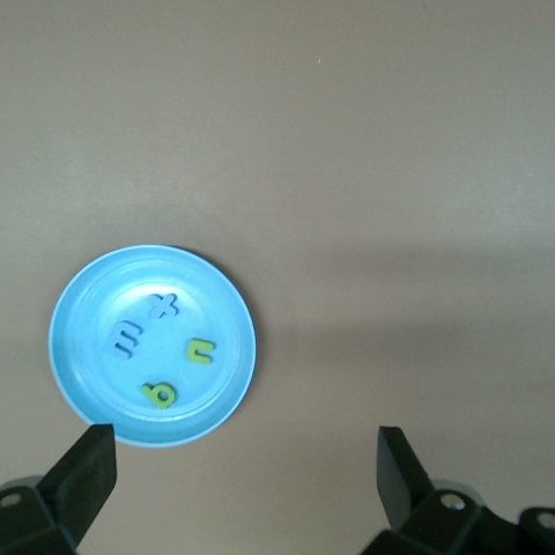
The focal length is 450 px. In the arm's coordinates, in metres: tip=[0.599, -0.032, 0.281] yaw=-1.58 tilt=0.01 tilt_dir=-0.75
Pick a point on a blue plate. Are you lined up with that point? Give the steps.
Blue plate: at (153, 334)
Where the gripper would land: (262, 321)
Offset right in the image: about -0.109 m
Offset up in the image: about -0.010 m
Image right, in the arm's axes = (cos(yaw), sin(yaw)) = (cos(-1.58), sin(-1.58)) = (-0.009, -1.000)
Image up, in the arm's axes = (-sin(yaw), cos(yaw)) = (1.000, -0.009)
Move = offset right * image right + offset up * image up = -0.109 * (-0.009, -1.000) + (-0.010) * (1.000, -0.009) = (-0.009, 0.109) m
Goal = tip + move = (0.599, -0.032) + (-0.009, 0.109) = (0.590, 0.077) m
Length of the move = sqrt((-0.009)^2 + 0.109^2) = 0.109 m
Lined up (within 0.02 m)? 0.109 >= 0.02, so no
